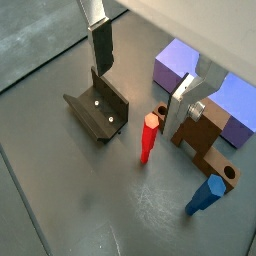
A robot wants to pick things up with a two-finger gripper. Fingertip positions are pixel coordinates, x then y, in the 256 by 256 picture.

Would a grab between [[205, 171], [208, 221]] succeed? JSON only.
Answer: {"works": true}

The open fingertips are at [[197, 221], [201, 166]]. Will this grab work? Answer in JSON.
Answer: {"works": true}

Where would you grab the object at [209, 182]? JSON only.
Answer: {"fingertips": [[195, 177], [218, 213]]}

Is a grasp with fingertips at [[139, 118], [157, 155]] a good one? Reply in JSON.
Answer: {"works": true}

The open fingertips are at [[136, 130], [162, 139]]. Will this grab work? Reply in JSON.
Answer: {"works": true}

